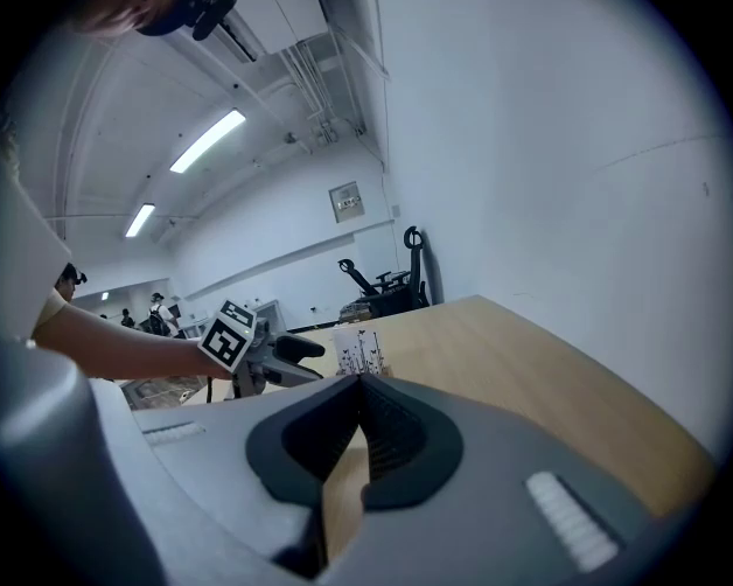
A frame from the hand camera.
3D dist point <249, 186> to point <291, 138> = 1.4 m
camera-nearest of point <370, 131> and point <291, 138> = point <291, 138>
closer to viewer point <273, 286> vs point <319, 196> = point <319, 196>
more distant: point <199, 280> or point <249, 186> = point <199, 280>
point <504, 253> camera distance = 0.4 m
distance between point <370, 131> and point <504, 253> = 2.7 m
